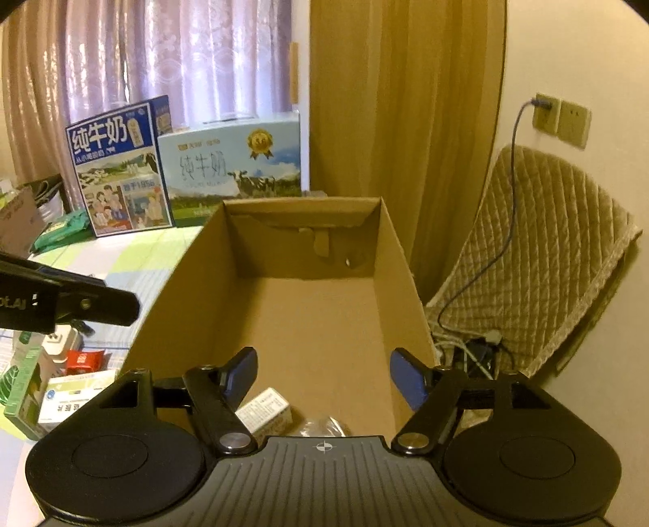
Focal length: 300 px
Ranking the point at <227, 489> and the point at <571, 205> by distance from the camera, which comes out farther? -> point at <571, 205>
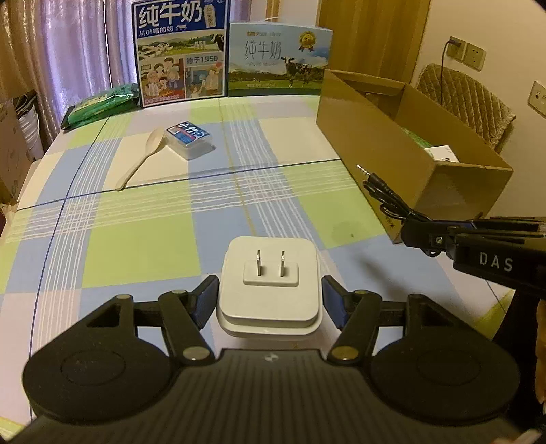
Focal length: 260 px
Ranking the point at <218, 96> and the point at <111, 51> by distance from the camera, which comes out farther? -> point at <111, 51>
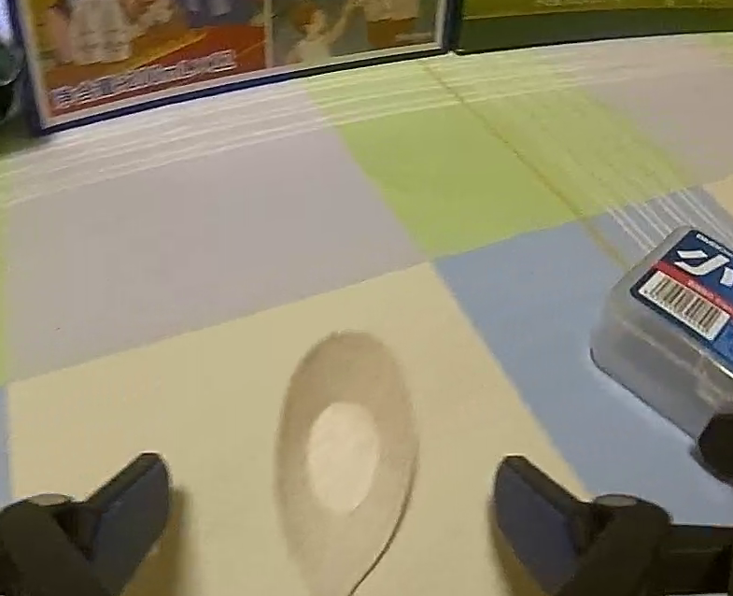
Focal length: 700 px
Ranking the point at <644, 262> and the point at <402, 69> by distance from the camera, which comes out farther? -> point at <402, 69>
